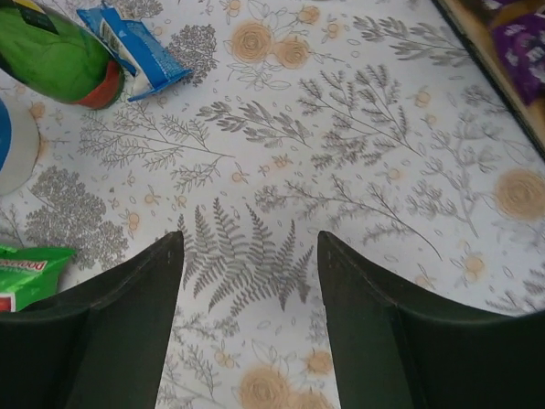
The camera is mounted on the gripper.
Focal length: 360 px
Prompt: Which side of the purple packet at (519, 40), right or left as the camera sees it, would you poke so that it slides closer to the small blue packet at (154, 68)?
Response: Right

Prompt: Between the small blue packet at (154, 68) and the image centre, which has the larger pixel x-coordinate, the centre or the object?
Response: The centre

Prompt: Asked which side of the purple packet at (519, 40) the green bottle at (48, 52) is on, which answer would be the truth, left or right?
Response: Left

Prompt: When the green bottle at (48, 52) is dragged toward the photo's centre, which side of it trails, right or left?
Response: Left

